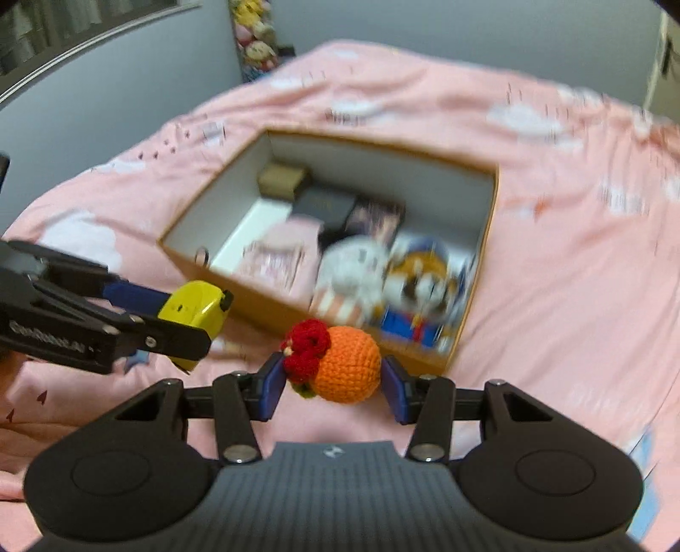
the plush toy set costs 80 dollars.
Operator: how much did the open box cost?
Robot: can't tell from the photo
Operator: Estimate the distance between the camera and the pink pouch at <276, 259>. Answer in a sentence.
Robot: The camera sees the pink pouch at <276, 259> at a depth of 33.3 cm.
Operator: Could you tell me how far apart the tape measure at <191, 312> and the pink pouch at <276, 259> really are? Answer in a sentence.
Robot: The pink pouch at <276, 259> lies at a distance from the tape measure at <191, 312> of about 16.5 cm.
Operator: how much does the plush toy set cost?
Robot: 80 dollars
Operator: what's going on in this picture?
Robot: a robot gripper is holding a small crocheted item over a bed, with an open box of plush toys and other things behind it and a second gripper holding something yellow on the left.
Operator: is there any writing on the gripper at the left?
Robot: yes, there's some lettering on its side.
